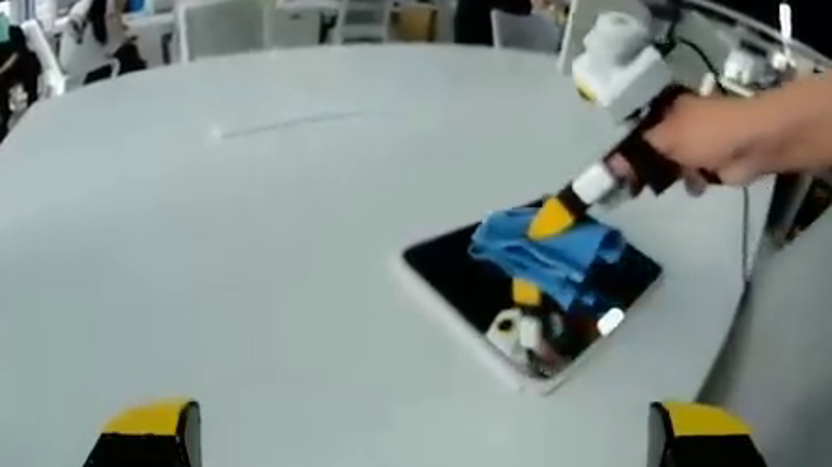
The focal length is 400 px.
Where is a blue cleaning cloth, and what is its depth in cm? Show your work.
Location: (556, 264)
Edge pixels: (487, 219), (588, 269)
Span in pixels = sqrt((588 - 487)^2 + (269 - 219)^2) = 113 px
Actual span ≈ 9.7 cm
Depth = focal length * actual span / span in pixels = 400 * 9.7 / 113 = 34.3 cm
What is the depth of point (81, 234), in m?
0.292
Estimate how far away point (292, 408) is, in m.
0.206
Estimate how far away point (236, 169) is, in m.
0.425
